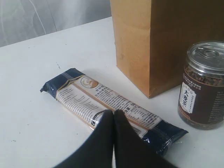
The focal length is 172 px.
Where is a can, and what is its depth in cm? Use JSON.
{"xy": [205, 85], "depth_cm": 22.3}
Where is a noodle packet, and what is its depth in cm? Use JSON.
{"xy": [108, 103], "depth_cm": 30.9}
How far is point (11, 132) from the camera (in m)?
0.313
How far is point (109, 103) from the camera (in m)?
0.309
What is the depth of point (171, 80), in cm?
34.3
